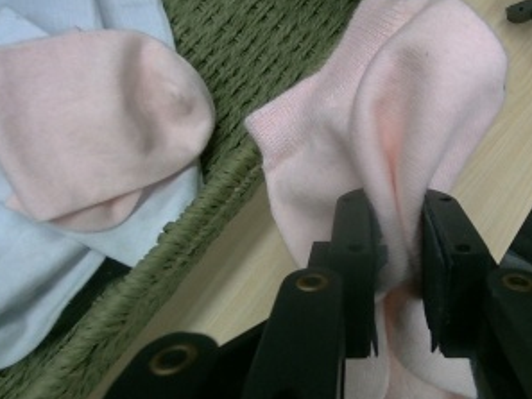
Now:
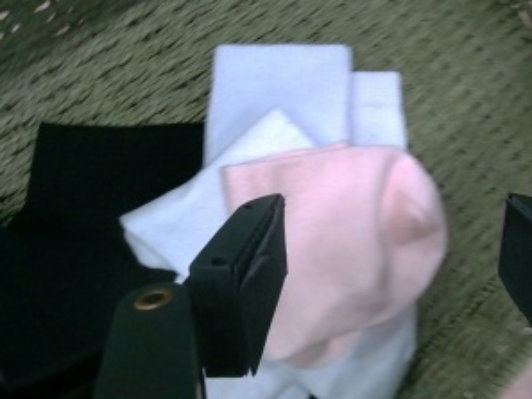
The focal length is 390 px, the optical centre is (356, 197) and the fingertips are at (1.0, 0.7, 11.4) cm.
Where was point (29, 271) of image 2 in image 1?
out of view
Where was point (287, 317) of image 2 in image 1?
[49, 184]
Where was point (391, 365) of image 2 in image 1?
[174, 218]
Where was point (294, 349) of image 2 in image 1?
[62, 211]
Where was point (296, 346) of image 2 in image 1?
[63, 208]
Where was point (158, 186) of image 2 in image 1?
out of view
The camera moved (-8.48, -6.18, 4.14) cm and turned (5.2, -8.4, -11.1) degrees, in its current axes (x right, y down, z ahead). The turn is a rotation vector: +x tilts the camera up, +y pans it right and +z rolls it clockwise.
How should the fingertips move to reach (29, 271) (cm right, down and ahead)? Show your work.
Same point in image 1: out of view, so can't triangulate
Depth ≈ 15.6 cm
Right of the camera = (x - centre x) * depth / focal length = (29 - 356) * 15.6 / 390 = -13.1 cm
Down from the camera = (y - centre y) * depth / focal length = (271 - 197) * 15.6 / 390 = 3.0 cm
Offset = (right, down, depth) - fingertips = (-13.1, 3.0, 15.6) - (1.0, 0.7, 11.4) = (-14.1, 2.3, 4.2) cm
Between the fingers? no
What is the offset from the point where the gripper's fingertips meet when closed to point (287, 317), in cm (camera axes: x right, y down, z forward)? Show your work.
Same point in image 1: (49, 184)
Lens distortion: small
Corrected for the turn = (49, 184) rotated by (-5.2, 8.4, 11.1) degrees = (137, 171)
Disparity in x = 137 - 287 = -150 px
Pixels from centre = 137 - 356 = -219 px
Depth = (focal length * move right - pixels from centre * move ahead) / disparity = (390 * (-8.48) - (-219) * 4.14) / (-150) = (-3307.2 - (-906.66)) / (-150) = -2400.54 / (-150) = 16.0 cm
Right of the camera = (x - centre x) * depth / focal length = (287 - 356) * 16.0 / 390 = -2.8 cm
Down from the camera = (y - centre y) * depth / focal length = (317 - 197) * 16.0 / 390 = 4.9 cm
Offset = (right, down, depth) - fingertips = (-2.8, 4.9, 16.0) - (1.0, 0.7, 11.4) = (-3.8, 4.2, 4.6) cm
Between the fingers? no
